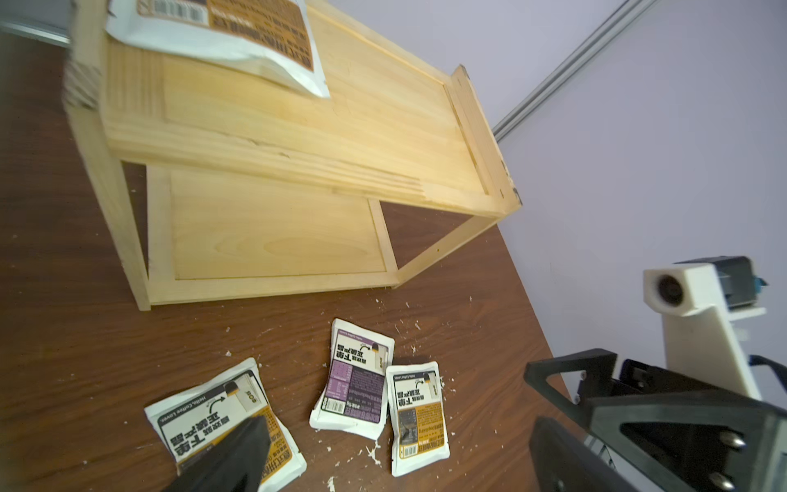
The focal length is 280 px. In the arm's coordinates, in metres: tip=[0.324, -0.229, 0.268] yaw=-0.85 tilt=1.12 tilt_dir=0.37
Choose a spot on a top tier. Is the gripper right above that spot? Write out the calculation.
Top tier: at (397, 140)
Where the gripper would land: (248, 432)
Error right in the picture ≈ 0.023 m
Error up in the picture ≈ 0.187 m
Picture right, in the arm's axes = (cos(yaw), sin(yaw)) = (cos(-0.85), sin(-0.85)) = (0.660, -0.751)
Picture up, in the arm's axes = (-sin(yaw), cos(yaw)) = (0.751, 0.660)
Move = error right · picture right + error up · picture up = 0.023 · (0.660, -0.751) + 0.187 · (0.751, 0.660) = (0.156, 0.106) m
Goal = tip + move = (0.324, -0.229) + (0.156, 0.106) = (0.480, -0.123) m
Distance to move = √(0.156² + 0.106²) = 0.189 m
Lined up (within 0.02 m)? 0.189 ≥ 0.02, so no
